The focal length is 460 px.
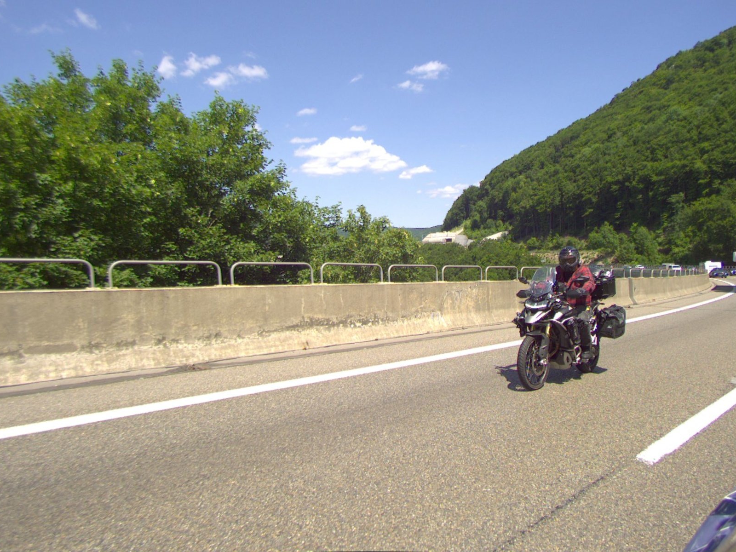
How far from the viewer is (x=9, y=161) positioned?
11246mm

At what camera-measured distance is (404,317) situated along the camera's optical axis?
10.4m

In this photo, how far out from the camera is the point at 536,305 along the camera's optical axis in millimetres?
5978

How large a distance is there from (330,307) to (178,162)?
23.3 ft

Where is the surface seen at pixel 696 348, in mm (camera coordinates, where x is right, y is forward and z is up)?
(6213, 8591, -1316)

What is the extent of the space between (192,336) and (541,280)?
5361 mm

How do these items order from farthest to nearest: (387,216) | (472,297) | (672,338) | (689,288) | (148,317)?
1. (689,288)
2. (387,216)
3. (472,297)
4. (672,338)
5. (148,317)

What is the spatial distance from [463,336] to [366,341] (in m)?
2.29

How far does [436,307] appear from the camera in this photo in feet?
36.6

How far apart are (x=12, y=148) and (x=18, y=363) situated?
5.68 meters

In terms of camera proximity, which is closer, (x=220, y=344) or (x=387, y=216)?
(x=220, y=344)

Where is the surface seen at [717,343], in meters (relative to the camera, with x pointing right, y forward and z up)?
(7.06, 9.16, -1.32)

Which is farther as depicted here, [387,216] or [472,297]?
[387,216]

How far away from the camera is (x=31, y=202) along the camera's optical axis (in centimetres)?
1083

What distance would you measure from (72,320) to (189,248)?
6427 millimetres

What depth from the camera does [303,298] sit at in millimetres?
8722

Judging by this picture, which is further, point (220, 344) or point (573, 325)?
point (220, 344)

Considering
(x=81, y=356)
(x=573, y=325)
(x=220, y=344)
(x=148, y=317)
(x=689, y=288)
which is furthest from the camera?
(x=689, y=288)

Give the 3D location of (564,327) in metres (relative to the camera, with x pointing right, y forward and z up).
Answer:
(2.53, 5.88, -0.64)

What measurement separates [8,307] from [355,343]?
5.42 metres

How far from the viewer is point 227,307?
25.5 feet

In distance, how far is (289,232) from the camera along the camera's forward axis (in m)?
15.2

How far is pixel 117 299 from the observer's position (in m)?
6.74
